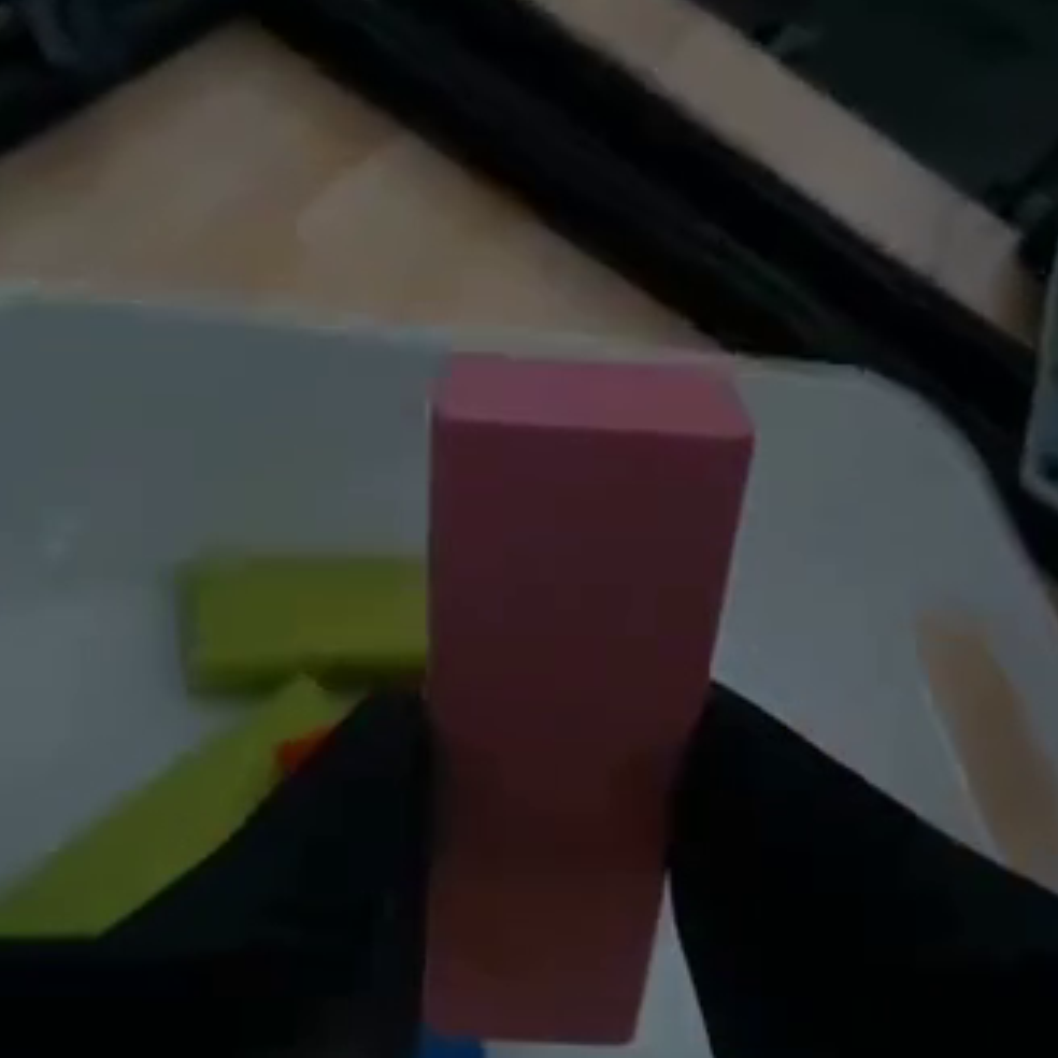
To list the pink bar at 572,675 after the green bar at 298,614 when naming things across the image from one edge to the other, which edge, right or left, do you begin at? Left.
Would it be false to say the pink bar at 572,675 is to the right of the green bar at 298,614 from the camera's view? No.
If both were the same real size, which would look bigger in the photo: the pink bar at 572,675 or the green bar at 298,614? The pink bar.
